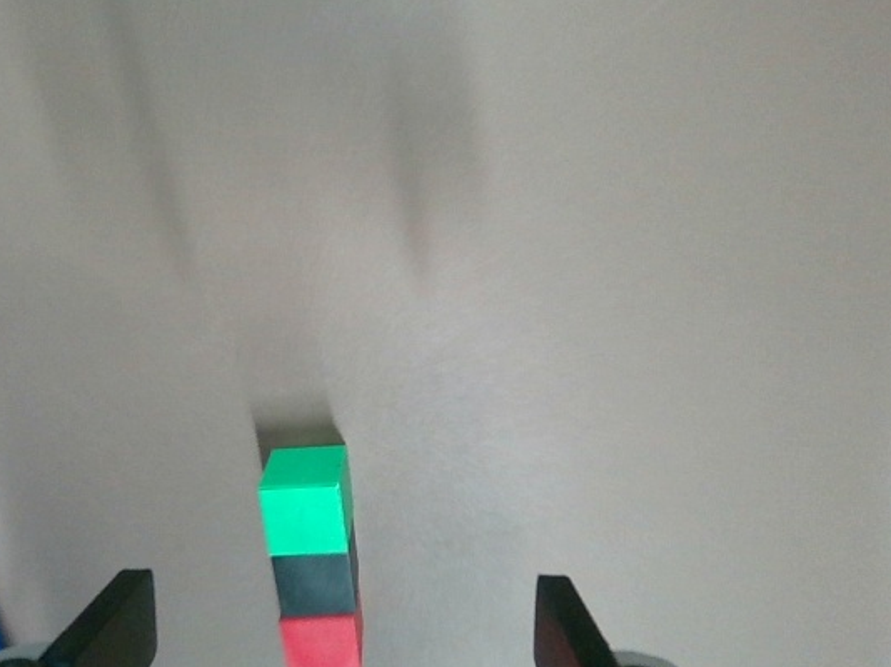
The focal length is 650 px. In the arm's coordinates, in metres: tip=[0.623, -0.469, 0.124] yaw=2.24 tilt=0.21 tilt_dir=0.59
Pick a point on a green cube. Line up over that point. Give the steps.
Green cube: at (304, 501)
Going straight down, the gripper lands at: (368, 427)
Offset right in the picture ≈ -0.022 m
Offset up in the picture ≈ -0.010 m
Picture right, in the arm's axes = (cos(yaw), sin(yaw)) = (cos(2.24), sin(2.24)) = (-0.620, 0.784)
Picture up, in the arm's axes = (-sin(yaw), cos(yaw)) = (-0.784, -0.620)
Move = offset right × picture right + offset up × picture up = -0.022 × (-0.620, 0.784) + (-0.010) × (-0.784, -0.620) = (0.021, -0.011) m
Target = tip + move = (0.623, -0.469) + (0.021, -0.011) = (0.644, -0.480) m
Distance to move = √(0.021² + (-0.011)²) = 0.024 m
Lined up before moving (within 0.02 m)? 0.024 ≥ 0.02, so no
